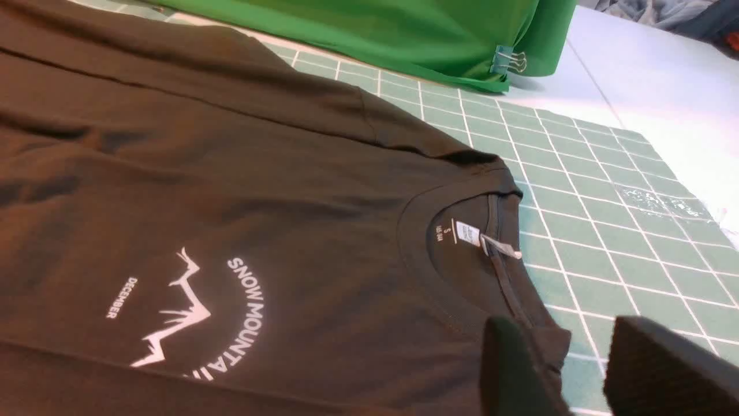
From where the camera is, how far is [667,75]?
3.326ft

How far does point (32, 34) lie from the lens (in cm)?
46.3

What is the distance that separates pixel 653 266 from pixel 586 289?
89 mm

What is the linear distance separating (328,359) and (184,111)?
0.857 feet

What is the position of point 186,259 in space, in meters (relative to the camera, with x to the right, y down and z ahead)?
(-0.114, 0.024, 0.309)

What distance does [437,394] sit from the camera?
0.279 m

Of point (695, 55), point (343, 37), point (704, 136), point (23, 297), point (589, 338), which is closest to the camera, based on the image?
point (23, 297)

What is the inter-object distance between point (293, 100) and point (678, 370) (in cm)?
45.2

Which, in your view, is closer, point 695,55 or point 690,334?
point 690,334

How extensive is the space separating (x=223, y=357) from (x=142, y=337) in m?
0.041

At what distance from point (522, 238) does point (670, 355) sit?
33.7 cm

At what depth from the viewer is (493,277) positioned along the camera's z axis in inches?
14.41

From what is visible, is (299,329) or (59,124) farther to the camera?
(59,124)

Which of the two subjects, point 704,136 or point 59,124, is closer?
point 59,124

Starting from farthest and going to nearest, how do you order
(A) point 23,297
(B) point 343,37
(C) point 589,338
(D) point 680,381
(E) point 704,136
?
(E) point 704,136, (B) point 343,37, (C) point 589,338, (A) point 23,297, (D) point 680,381

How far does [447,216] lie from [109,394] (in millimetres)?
261

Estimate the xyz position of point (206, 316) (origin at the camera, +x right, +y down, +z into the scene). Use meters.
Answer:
(-0.093, 0.053, 0.282)

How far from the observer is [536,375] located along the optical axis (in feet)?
0.286

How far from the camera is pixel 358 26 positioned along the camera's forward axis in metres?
0.633

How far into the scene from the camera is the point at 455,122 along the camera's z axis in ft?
1.848

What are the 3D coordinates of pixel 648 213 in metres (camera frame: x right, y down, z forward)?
(0.260, -0.004, 0.510)

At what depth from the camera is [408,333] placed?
30.8 centimetres

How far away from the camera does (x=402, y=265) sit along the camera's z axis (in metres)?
0.353
